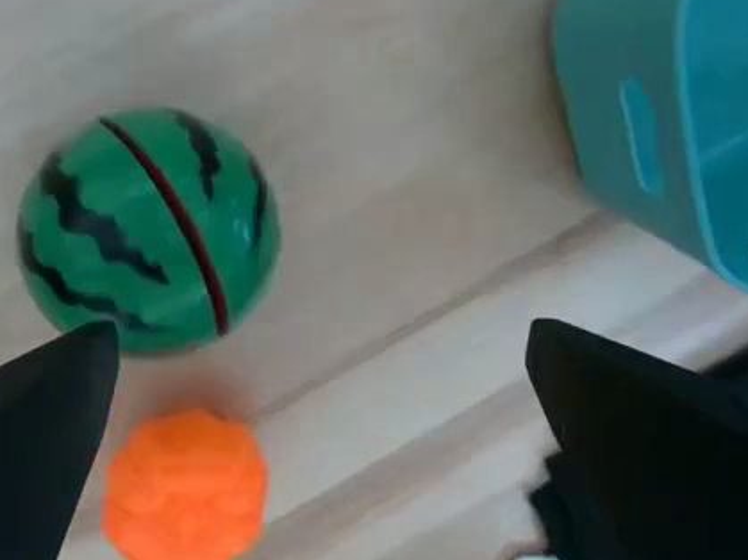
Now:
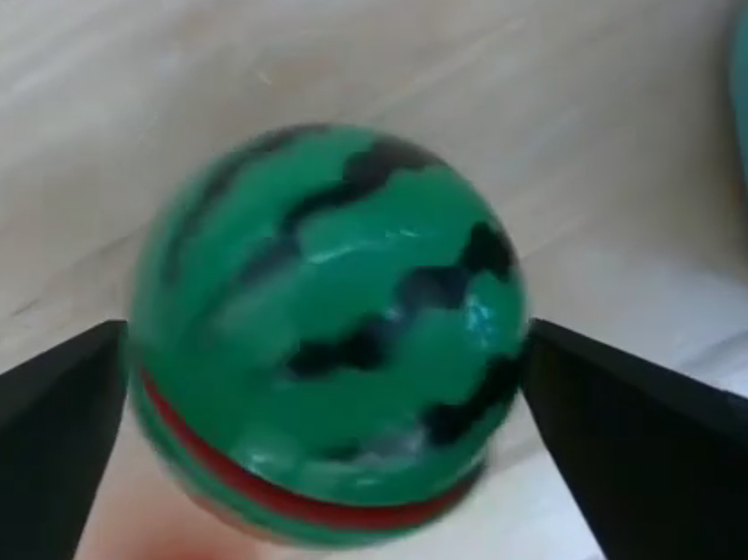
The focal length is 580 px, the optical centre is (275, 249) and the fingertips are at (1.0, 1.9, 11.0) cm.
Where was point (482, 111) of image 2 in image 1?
[392, 70]
